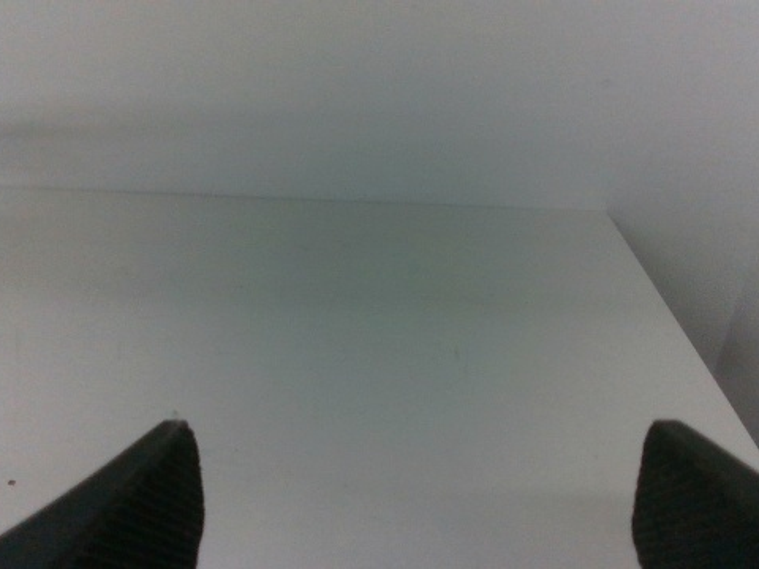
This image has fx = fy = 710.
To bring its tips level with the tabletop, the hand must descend 15.8 cm.
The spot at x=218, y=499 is 0.0 cm above the tabletop.
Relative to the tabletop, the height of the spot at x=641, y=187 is 2.7 cm.
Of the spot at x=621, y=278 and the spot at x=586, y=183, the spot at x=586, y=183 is higher.
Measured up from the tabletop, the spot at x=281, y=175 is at 2.5 cm.
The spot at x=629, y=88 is 11.3 cm above the tabletop.
